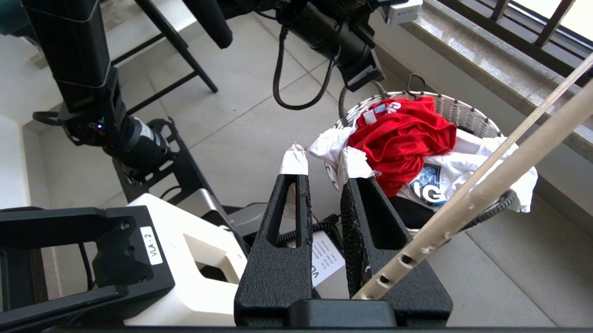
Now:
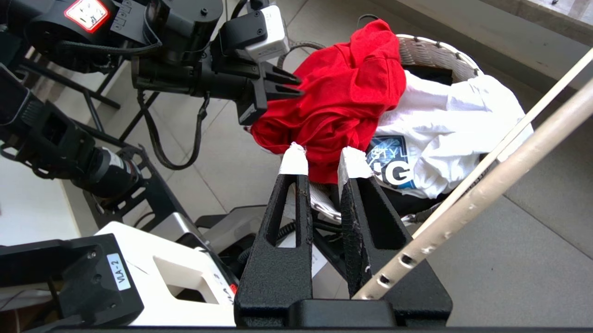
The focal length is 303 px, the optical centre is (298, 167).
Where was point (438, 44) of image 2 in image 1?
[472, 109]
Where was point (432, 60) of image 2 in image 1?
[459, 121]
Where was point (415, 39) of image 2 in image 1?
[455, 101]
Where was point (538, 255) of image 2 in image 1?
[500, 299]
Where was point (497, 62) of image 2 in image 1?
hidden
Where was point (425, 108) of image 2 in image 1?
[460, 152]
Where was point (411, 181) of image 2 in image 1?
[444, 201]
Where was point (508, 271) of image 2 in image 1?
[476, 309]
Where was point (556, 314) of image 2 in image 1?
out of view
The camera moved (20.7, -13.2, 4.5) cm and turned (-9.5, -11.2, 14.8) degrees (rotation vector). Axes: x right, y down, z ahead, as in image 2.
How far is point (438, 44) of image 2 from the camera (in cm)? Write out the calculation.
Match in image 1: (472, 109)
Lens distortion: small
Without the rotation = (472, 109) rotated by (9.5, 11.2, -14.8) degrees = (543, -20)
Parallax in x = 543 - 438 = 105 px
Pixels from centre = 543 - 298 = 245 px
Depth = (focal length * move right - pixels from centre * move ahead) / parallax = (303 * 20.7 - 245 * 4.5) / 105 = (6272.1 - 1102.5) / 105 = 5169.6 / 105 = 49.2 cm
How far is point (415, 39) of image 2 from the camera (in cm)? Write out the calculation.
Match in image 1: (455, 101)
Lens distortion: small
Without the rotation = (455, 101) rotated by (9.5, 11.2, -14.8) degrees = (519, -22)
Parallax in x = 519 - 415 = 104 px
Pixels from centre = 519 - 298 = 221 px
Depth = (focal length * move right - pixels from centre * move ahead) / parallax = (303 * 20.7 - 221 * 4.5) / 104 = (6272.1 - 994.5) / 104 = 5277.6 / 104 = 50.7 cm
